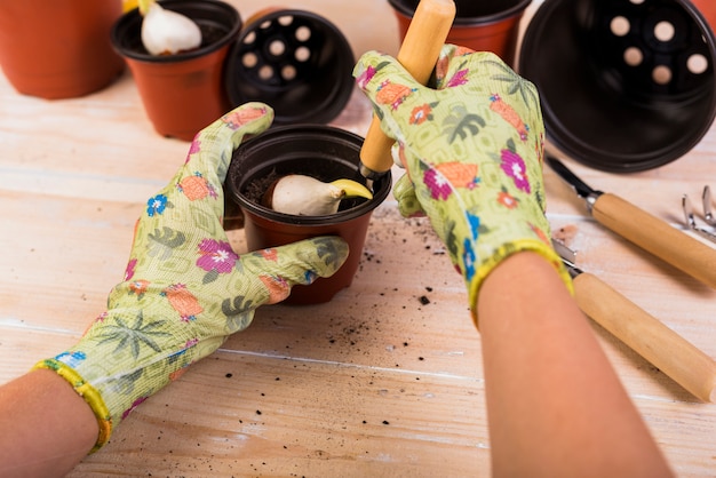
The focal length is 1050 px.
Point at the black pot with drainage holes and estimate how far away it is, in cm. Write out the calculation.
Pixel: (292, 66)
Edges: (232, 50), (352, 84)
Apparent span = √((352 - 232)² + (84 - 50)²) = 125 px
Physical span ≈ 9.4 cm
Distance = focal length · physical span / apparent span = 1050 · 9.4 / 125 = 79.0 cm
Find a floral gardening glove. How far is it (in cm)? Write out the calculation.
Pixel: (183, 281)
Edges: (97, 446), (272, 113)
Apparent span = √((272 - 97)² + (446 - 113)²) = 376 px
Physical span ≈ 20.5 cm
Distance = focal length · physical span / apparent span = 1050 · 20.5 / 376 = 57.2 cm
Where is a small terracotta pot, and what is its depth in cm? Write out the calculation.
Pixel: (320, 166)
Edges: (272, 129), (345, 285)
Apparent span = √((345 - 272)² + (285 - 129)²) = 172 px
Physical span ≈ 10.4 cm
Distance = focal length · physical span / apparent span = 1050 · 10.4 / 172 = 63.5 cm
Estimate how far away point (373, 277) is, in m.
0.657
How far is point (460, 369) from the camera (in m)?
0.593
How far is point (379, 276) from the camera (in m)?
0.658
